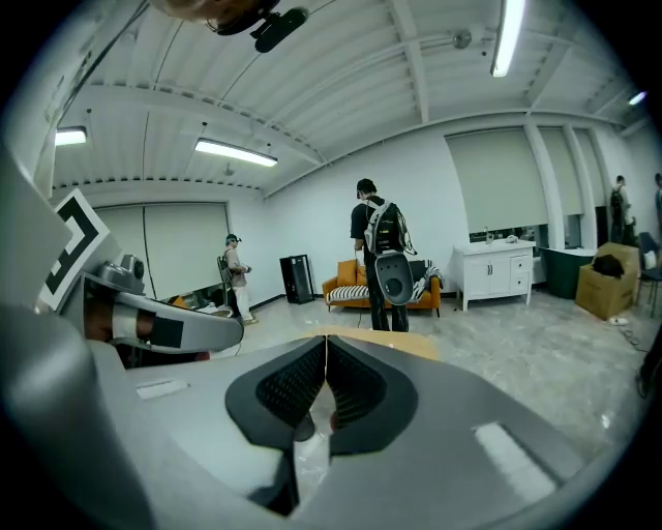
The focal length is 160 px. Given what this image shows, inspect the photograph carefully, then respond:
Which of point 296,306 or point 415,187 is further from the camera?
point 296,306

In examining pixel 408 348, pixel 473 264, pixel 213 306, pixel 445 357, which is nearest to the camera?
pixel 408 348

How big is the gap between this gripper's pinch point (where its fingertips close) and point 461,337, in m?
1.899

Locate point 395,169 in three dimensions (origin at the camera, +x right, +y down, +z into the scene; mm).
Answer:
(1082, -1438, 2187)

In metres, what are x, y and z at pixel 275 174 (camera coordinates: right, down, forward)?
(-1.128, -1.840, 3.065)

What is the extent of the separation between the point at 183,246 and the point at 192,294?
0.952 metres

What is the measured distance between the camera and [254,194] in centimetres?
356.0

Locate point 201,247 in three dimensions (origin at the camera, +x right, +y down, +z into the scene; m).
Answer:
(-2.571, -0.232, 2.677)

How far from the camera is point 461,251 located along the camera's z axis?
159.5cm

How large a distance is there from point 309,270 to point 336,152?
2394 millimetres

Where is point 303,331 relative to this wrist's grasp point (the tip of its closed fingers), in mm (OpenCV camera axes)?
(-333, 965, 1968)

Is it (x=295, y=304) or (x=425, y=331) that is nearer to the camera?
(x=425, y=331)

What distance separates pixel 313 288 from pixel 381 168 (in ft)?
8.975

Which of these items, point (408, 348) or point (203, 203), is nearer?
point (408, 348)

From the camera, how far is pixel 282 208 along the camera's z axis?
357.1 centimetres

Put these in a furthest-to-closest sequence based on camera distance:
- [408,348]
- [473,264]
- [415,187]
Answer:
[415,187] → [473,264] → [408,348]

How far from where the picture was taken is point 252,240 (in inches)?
137.35

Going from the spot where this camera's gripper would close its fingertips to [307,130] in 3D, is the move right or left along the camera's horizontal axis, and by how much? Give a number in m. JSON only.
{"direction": "left", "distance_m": 0.293}

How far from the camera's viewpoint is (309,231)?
3.279 meters

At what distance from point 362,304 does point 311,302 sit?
4.523ft

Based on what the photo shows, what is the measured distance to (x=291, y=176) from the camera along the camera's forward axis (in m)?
3.128

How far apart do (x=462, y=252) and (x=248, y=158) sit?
118.37 inches

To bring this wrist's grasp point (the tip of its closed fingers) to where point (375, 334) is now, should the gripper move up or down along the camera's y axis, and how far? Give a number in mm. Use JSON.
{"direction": "down", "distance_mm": 473}

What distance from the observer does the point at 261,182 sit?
3322mm

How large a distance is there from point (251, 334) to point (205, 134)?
292.5 cm

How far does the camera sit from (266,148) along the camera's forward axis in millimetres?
2120

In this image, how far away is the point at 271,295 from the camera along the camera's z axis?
12.380 ft
